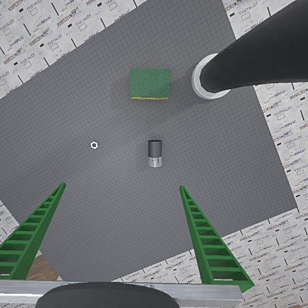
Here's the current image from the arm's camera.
please estimate depth for the sponge located at column 150, row 83
Measure in centimetres.
=> Looking through the camera, the sponge located at column 150, row 83 is about 33.1 cm away.
Estimate the camera's range to pixel column 186, row 268. Measure in centimetres.
=> From the viewpoint of this photo, pixel column 186, row 268 is 131.1 cm away.
What's the distance from my viewpoint to pixel column 235, row 71? Measure in centimetres.
=> The depth of pixel column 235, row 71 is 22.2 cm.
